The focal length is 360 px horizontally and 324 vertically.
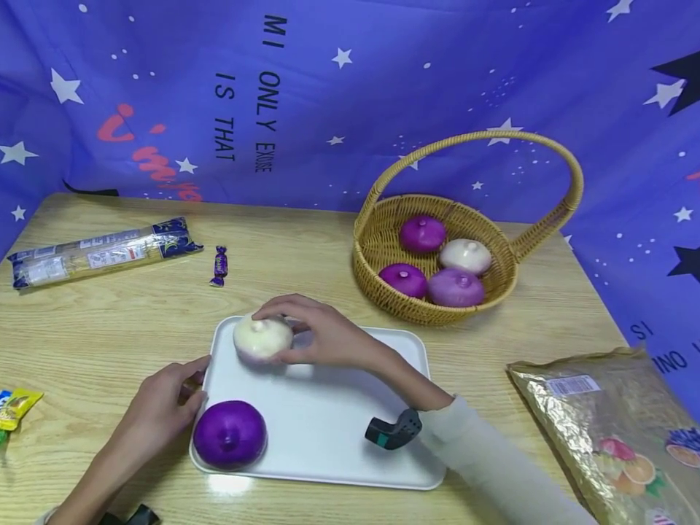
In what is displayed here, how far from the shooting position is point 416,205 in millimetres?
669

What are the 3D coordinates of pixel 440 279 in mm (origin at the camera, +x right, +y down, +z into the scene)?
(135, 29, 582)

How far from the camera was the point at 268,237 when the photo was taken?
63.8cm

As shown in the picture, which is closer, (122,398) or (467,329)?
(122,398)

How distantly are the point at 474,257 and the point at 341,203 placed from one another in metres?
0.251

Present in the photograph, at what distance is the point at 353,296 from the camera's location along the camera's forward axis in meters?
0.599

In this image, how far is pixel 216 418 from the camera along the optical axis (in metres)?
0.377

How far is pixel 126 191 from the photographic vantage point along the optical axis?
2.016 feet

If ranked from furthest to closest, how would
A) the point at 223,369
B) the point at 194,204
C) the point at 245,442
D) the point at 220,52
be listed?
the point at 194,204
the point at 223,369
the point at 220,52
the point at 245,442

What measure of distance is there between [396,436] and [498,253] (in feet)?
1.270

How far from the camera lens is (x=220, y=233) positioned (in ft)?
2.029

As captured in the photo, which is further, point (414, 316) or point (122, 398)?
point (414, 316)

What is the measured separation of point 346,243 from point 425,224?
0.459 feet

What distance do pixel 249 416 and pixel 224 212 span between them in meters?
0.415

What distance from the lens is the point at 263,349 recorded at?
16.82 inches

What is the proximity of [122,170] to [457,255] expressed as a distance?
1.838ft

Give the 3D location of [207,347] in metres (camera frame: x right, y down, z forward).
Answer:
(-0.201, 0.134, 0.482)

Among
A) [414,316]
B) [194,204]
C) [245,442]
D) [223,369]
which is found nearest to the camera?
[245,442]

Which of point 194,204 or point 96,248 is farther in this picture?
point 194,204

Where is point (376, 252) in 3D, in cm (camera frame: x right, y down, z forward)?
(4.4, -1.9, 65.1)

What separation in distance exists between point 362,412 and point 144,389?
27.5 centimetres

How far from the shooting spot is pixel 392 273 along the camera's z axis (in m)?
0.563

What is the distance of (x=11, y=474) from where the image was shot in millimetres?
342
